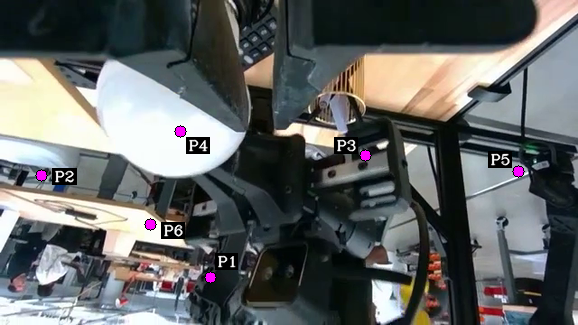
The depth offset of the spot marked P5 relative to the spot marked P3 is two hundred three centimetres.
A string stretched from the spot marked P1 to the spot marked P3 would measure thirty-seven centimetres.
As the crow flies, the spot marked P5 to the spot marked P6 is two hundred seventy-two centimetres.
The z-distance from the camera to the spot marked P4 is ten centimetres.
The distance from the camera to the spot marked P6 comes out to one hundred ninety-five centimetres.
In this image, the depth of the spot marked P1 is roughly forty-five centimetres.
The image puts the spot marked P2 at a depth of three hundred eighteen centimetres.
